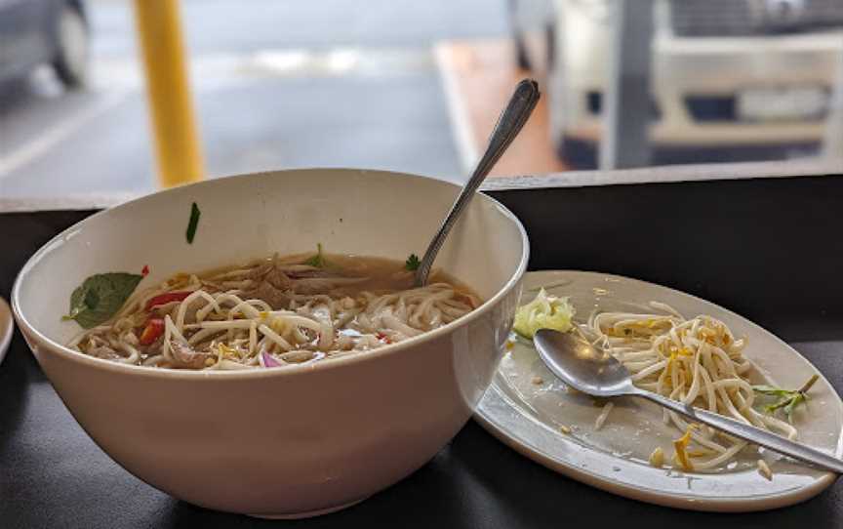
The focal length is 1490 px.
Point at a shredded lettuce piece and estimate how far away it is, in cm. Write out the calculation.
Pixel: (543, 315)
Edges: (513, 324), (573, 307)
Size in pixels = √((573 − 513)² + (324 − 307)²) = 62 px
True size ≈ 2.8 cm
Depth = focal length × true size / size in pixels = 1490 × 2.8 / 62 = 67.3 cm
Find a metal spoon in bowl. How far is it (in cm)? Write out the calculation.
Pixel: (485, 165)
Edges: (417, 286), (534, 81)
Size in pixels = √((534 − 417)² + (286 − 81)²) = 236 px
True size ≈ 10.2 cm
Depth = focal length × true size / size in pixels = 1490 × 10.2 / 236 = 64.4 cm
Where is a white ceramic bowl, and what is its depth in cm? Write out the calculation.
Pixel: (297, 403)
Edges: (43, 368), (511, 317)
Size in pixels = √((511 − 43)² + (368 − 317)²) = 471 px
True size ≈ 17.3 cm
Depth = focal length × true size / size in pixels = 1490 × 17.3 / 471 = 54.7 cm
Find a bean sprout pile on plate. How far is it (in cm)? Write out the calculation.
Pixel: (676, 371)
Edges: (541, 292), (790, 438)
Size in pixels = √((790 − 541)² + (438 − 292)²) = 289 px
True size ≈ 12.3 cm
Depth = focal length × true size / size in pixels = 1490 × 12.3 / 289 = 63.4 cm
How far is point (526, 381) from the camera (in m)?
0.644
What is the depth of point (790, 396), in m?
0.617
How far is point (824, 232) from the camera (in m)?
0.729
